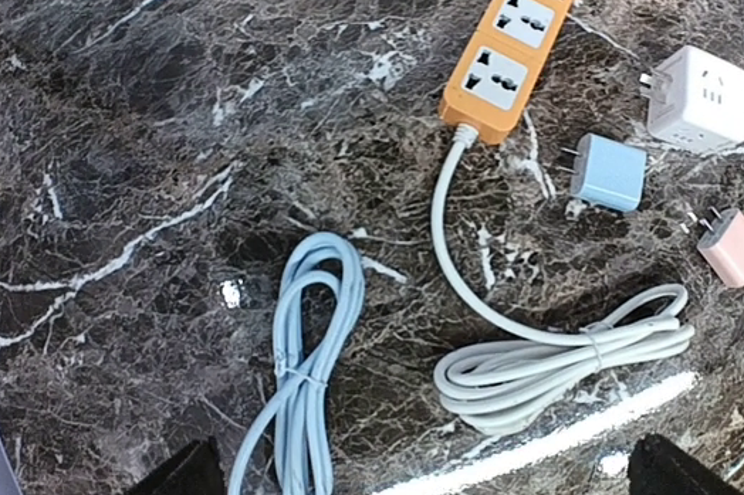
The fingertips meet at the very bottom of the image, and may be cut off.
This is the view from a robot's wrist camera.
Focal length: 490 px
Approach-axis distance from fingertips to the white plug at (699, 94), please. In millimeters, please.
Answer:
222 millimeters.
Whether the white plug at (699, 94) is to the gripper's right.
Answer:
Yes.
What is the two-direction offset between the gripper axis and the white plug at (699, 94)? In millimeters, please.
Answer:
Right by 177 millimeters, then up by 48 millimeters.
